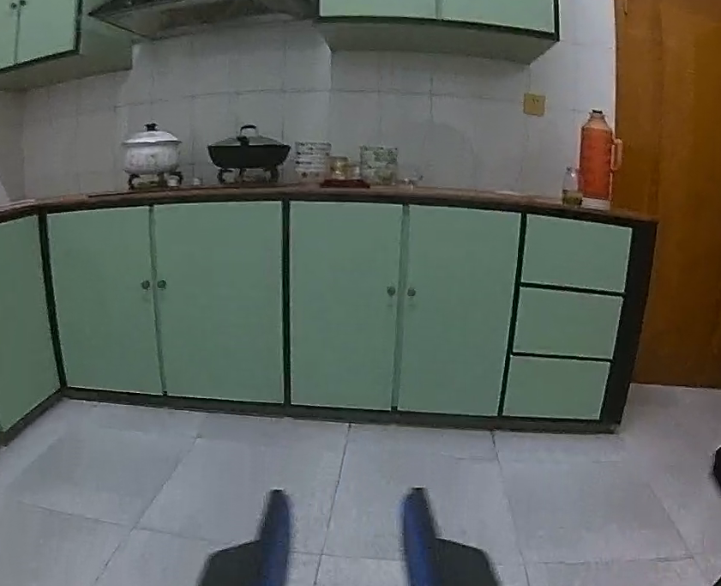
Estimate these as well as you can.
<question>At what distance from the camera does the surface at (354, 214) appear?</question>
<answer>Around 161.0 cm.</answer>
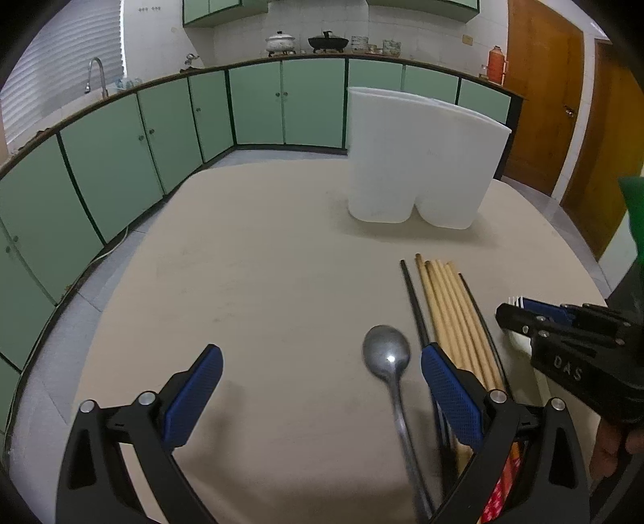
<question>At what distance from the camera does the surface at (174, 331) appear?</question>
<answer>Around 15.1 cm.</answer>
